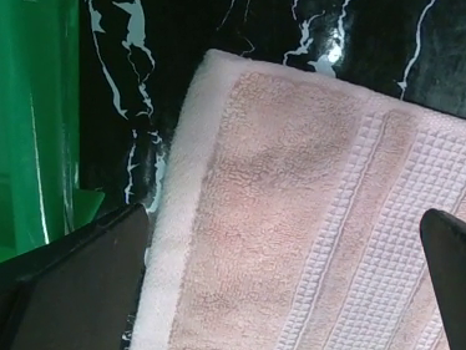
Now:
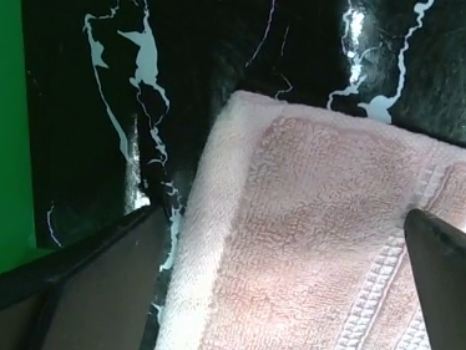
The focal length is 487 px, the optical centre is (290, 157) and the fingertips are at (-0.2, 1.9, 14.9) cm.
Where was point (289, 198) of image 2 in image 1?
[255, 141]
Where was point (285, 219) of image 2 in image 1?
[252, 161]
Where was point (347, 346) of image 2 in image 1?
[309, 282]
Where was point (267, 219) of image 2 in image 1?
[237, 161]
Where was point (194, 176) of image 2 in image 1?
[177, 124]
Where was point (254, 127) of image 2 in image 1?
[225, 80]
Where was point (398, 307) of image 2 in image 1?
[351, 242]
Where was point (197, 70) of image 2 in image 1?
[177, 34]
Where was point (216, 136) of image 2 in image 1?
[194, 88]
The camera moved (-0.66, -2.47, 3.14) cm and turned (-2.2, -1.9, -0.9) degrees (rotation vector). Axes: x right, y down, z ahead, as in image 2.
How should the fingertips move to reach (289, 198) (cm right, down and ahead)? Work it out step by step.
Same point in image 1: (255, 141)
Lens distortion: small
With the camera's turn undone = (255, 141) rotated by (2.2, 1.9, 0.9) degrees = (272, 122)
Parallax in y = 122 - 198 = -76 px
Pixels from centre = 122 - 157 = -35 px
Depth = (focal length * move down - pixels from centre * move ahead) / parallax = (487 * (-2.47) - (-35) * 3.14) / (-76) = (-1202.89 - (-109.9)) / (-76) = -1092.99 / (-76) = 14.4 cm
Right of the camera = (x - centre x) * depth / focal length = (289 - 290) * 14.4 / 487 = 0.0 cm
Down from the camera = (y - centre y) * depth / focal length = (198 - 157) * 14.4 / 487 = 1.2 cm
From the fingertips = (right, down, depth) - fingertips = (0.0, 1.2, 14.4) - (-0.2, 1.9, 14.9) = (0.2, -0.7, -0.5) cm
Would closing now pinch that exact spot? yes
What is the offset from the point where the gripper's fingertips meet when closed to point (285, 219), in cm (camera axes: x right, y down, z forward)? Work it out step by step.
Same point in image 1: (252, 161)
Lens distortion: small
With the camera's turn undone = (252, 161) rotated by (2.2, 1.9, 0.9) degrees = (268, 142)
Parallax in y = 142 - 219 = -77 px
Pixels from centre = 142 - 157 = -15 px
Depth = (focal length * move down - pixels from centre * move ahead) / parallax = (487 * (-2.47) - (-15) * 3.14) / (-77) = (-1202.89 - (-47.1)) / (-77) = -1155.79 / (-77) = 15.0 cm
Right of the camera = (x - centre x) * depth / focal length = (285 - 290) * 15.0 / 487 = -0.2 cm
Down from the camera = (y - centre y) * depth / focal length = (219 - 157) * 15.0 / 487 = 1.9 cm
From the fingertips = (right, down, depth) - fingertips = (-0.2, 1.9, 15.0) - (-0.2, 1.9, 14.9) = (0.0, 0.0, 0.1) cm
Would closing now pinch that exact spot? yes
